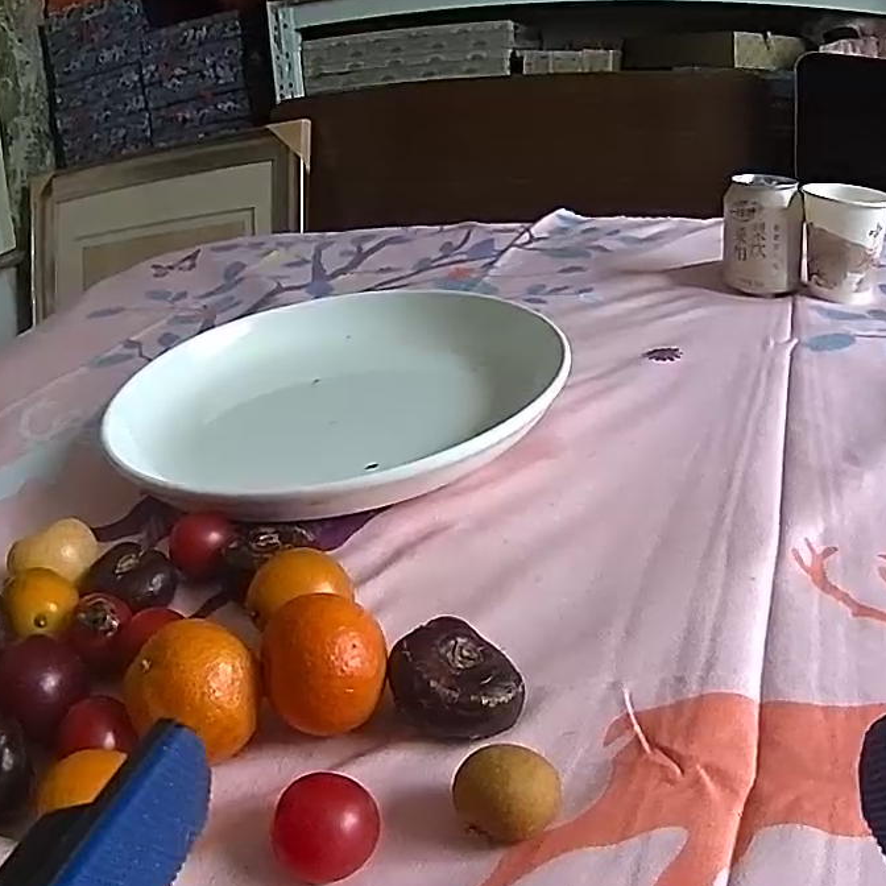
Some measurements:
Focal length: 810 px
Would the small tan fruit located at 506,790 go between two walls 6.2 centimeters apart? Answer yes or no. Yes.
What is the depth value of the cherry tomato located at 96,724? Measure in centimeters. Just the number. 22.3
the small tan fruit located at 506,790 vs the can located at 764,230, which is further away can
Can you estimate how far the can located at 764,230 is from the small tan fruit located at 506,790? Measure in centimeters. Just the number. 51.1
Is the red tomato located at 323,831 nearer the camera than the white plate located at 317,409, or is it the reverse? red tomato
